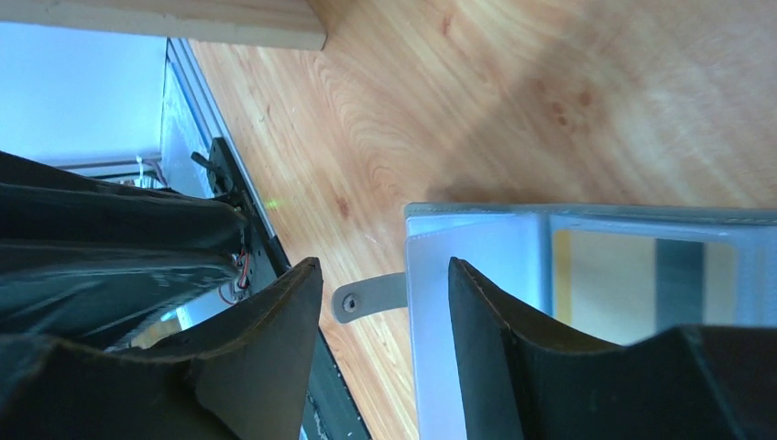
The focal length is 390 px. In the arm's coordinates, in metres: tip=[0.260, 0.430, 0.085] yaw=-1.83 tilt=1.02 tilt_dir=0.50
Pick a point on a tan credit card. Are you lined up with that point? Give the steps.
Tan credit card: at (606, 275)
Where the gripper would land, going straight down: (422, 250)
Offset right in the picture: about 0.062 m
Offset up in the picture: about -0.003 m
Picture right, in the arm's axes = (cos(yaw), sin(yaw)) = (cos(-1.83), sin(-1.83)) = (-0.256, -0.967)
Picture up, in the arm's axes = (-sin(yaw), cos(yaw)) = (0.967, -0.256)
Move = offset right * picture right + offset up * picture up = 0.062 * (-0.256, -0.967) + (-0.003) * (0.967, -0.256) = (-0.019, -0.059) m
Target = tip + move = (0.260, 0.430) + (-0.019, -0.059) = (0.241, 0.371) m
Distance to move = sqrt((-0.019)^2 + (-0.059)^2) = 0.062 m
Lined up (within 0.02 m)? 0.062 >= 0.02, so no
